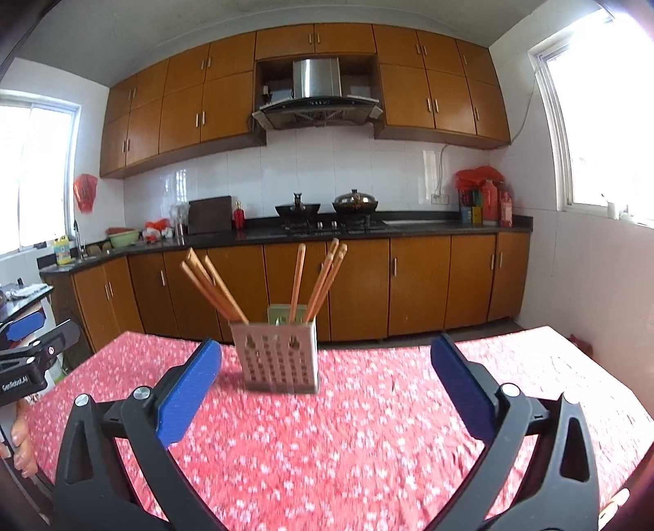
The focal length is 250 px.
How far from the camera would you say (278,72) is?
160.3 cm

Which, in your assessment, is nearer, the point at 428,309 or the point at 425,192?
the point at 428,309

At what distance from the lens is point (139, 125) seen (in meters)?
1.464

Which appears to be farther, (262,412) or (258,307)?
(258,307)

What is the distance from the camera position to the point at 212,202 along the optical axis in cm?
194.1

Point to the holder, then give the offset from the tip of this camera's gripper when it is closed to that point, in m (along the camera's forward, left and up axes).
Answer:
[279, 354], offset (0.249, 0.076, -0.105)

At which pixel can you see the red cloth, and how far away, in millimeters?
(368,429), 311 millimeters

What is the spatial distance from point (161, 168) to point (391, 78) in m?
2.174

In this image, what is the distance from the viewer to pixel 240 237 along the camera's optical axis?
160.3 centimetres

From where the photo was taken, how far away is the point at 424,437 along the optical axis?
0.278 meters

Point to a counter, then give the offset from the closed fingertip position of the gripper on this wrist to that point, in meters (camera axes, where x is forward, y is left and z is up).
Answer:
(409, 231), offset (1.364, -0.509, 0.246)

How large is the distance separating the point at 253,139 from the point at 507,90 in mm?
2163

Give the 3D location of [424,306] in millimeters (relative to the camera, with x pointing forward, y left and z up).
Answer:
(1593, -659, -276)

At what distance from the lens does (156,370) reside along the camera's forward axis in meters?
0.427

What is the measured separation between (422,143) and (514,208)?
96.6 centimetres

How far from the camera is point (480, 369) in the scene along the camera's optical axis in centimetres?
7.3

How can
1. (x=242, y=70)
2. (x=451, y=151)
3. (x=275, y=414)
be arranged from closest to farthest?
(x=275, y=414), (x=242, y=70), (x=451, y=151)

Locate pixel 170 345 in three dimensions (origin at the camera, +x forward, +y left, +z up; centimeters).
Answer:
(53.0, 39.6, -20.3)

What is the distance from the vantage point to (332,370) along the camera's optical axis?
0.466m

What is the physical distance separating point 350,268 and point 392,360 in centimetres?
106.3
